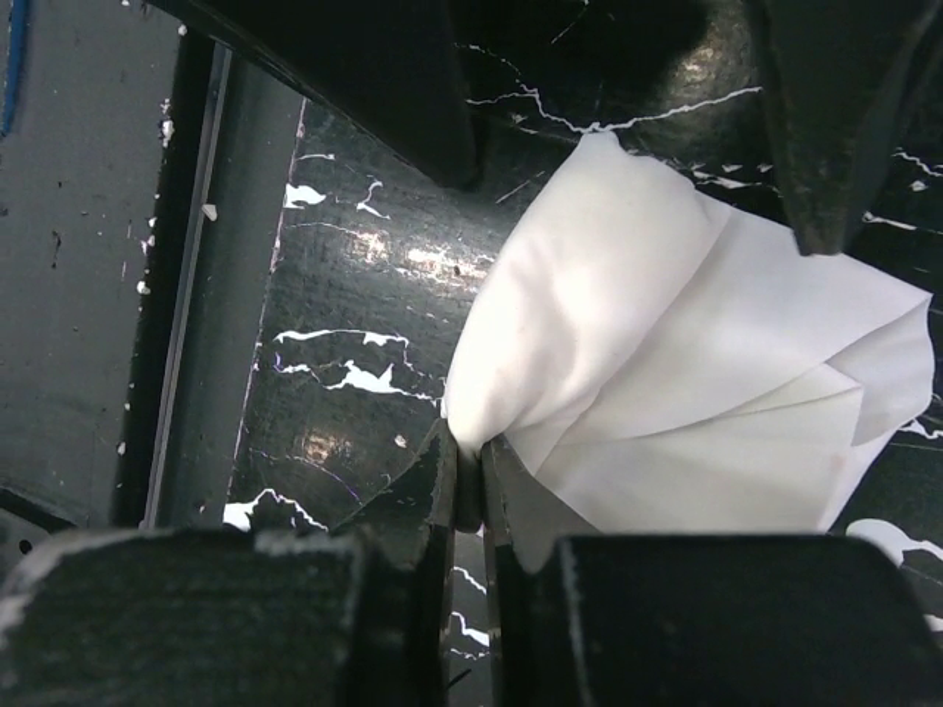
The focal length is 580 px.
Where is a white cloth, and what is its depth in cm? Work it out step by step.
Position in the image: (693, 376)
Endpoints: (489, 273), (868, 464)
Apparent size = sqrt((868 - 489)^2 + (464 - 273)^2) = 424 px
Physical size: about 9.6 cm
Distance = focal length * physical size / apparent size = 580 * 9.6 / 424 = 13.1 cm
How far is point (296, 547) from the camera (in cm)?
3.6
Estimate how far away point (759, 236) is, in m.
0.129
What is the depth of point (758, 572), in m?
0.032
